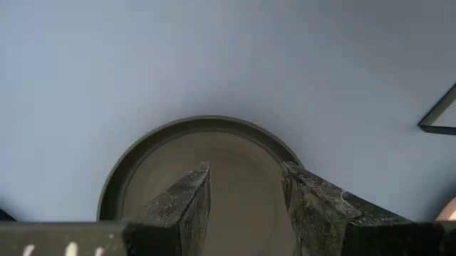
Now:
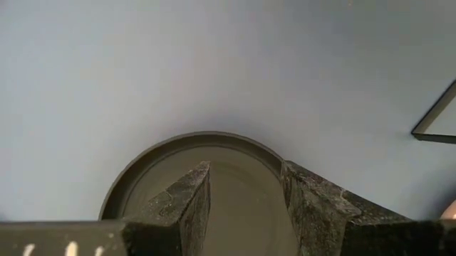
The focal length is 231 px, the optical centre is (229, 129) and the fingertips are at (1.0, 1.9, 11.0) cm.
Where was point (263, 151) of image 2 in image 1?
[267, 137]
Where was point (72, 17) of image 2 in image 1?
out of view
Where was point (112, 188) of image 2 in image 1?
[112, 172]
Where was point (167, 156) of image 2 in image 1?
[168, 140]
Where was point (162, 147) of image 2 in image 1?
[162, 131]
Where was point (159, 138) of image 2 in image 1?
[158, 122]
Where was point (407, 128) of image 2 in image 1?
[414, 119]
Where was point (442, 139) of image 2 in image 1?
[449, 131]
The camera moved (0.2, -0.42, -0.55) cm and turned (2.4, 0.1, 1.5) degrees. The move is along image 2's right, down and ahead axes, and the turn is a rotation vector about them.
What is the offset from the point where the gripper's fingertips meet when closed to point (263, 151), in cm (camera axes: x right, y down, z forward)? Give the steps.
Match in image 1: (267, 137)
Lens distortion: small
Corrected for the turn = (267, 137) rotated by (-2.4, -0.1, -1.5) degrees = (267, 146)
Disparity in y = 146 − 151 = -5 px, too small to triangulate
Depth by eye ≈ 21.5 cm
Right of the camera = (x − centre x) × depth / focal length = (263 − 229) × 21.5 / 231 = 3.2 cm
Down from the camera = (y − centre y) × depth / focal length = (151 − 129) × 21.5 / 231 = 2.0 cm
Offset = (right, down, depth) − fingertips = (3.2, 2.0, 21.5) − (1.0, 1.9, 11.0) = (2.2, 0.1, 10.5) cm
Would the fingertips close on that exact spot? no
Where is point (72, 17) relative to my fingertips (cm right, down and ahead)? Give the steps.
Match in image 1: out of view, so can't triangulate
Depth by eye ≈ 20.1 cm
Right of the camera ≈ -13.9 cm
Down from the camera ≈ -9.9 cm
Offset = (right, down, depth) − fingertips = (-13.9, -9.9, 20.1) − (1.0, 1.9, 11.0) = (-14.9, -11.8, 9.1) cm
Would the fingertips close on that exact spot? no
